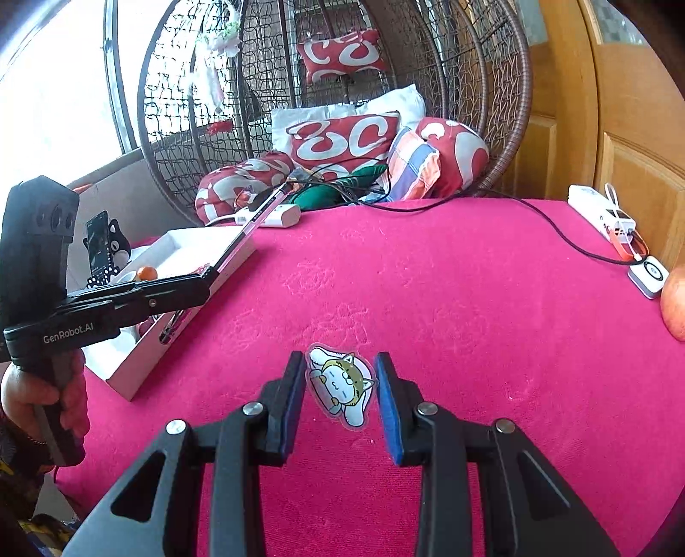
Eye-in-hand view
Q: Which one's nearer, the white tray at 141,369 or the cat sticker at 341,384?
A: cat sticker
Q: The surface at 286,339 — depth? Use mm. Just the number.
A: 248
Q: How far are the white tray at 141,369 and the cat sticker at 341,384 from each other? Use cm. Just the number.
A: 25.1
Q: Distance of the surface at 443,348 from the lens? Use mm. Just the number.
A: 204
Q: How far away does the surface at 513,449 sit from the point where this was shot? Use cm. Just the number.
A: 5.3
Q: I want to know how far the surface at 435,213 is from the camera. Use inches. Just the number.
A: 15.3
